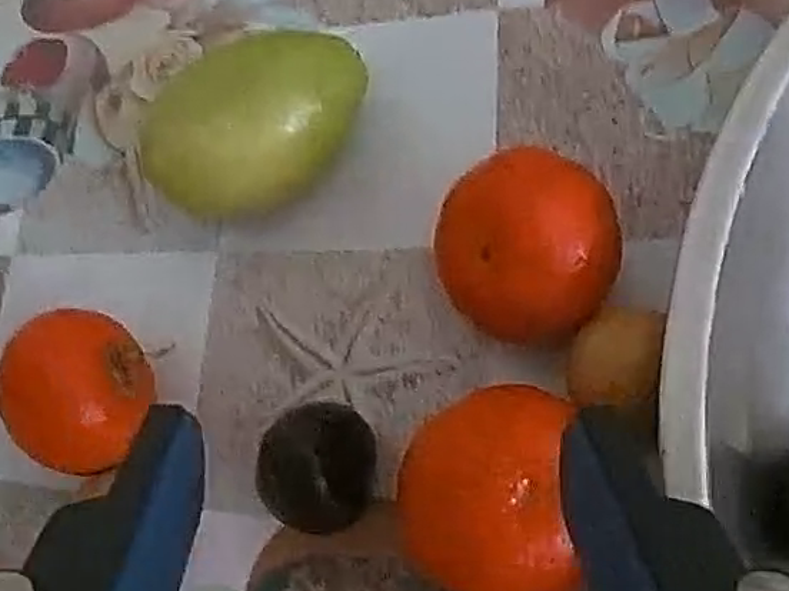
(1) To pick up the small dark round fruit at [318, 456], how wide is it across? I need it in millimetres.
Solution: 23 mm
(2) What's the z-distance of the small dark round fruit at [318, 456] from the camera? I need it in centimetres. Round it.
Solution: 16 cm
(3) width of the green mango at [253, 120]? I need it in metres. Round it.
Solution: 0.05 m
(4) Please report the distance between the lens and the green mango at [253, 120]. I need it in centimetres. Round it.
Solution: 18 cm
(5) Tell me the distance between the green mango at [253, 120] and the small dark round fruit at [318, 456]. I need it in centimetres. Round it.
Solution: 7 cm
